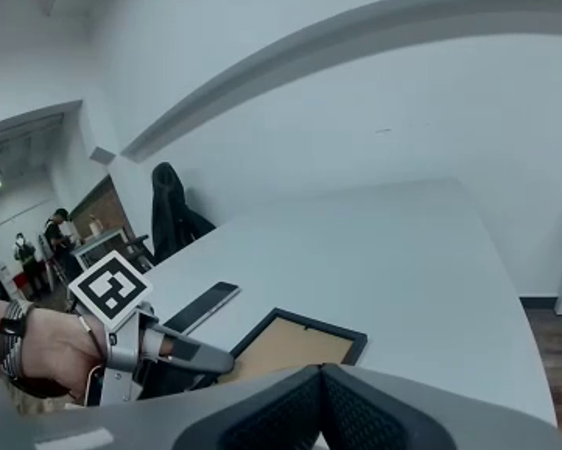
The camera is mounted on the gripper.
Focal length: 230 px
[request] Pixel (363, 343): more than 0.3 m from the lens or not? Answer yes or no.
[reply] No
[request] does the camera sit more than 2 m from pixel (276, 55)
Answer yes or no.
[reply] No
[request] How far is pixel (455, 139) from me, looking through this camera?
[reply] 0.788 m
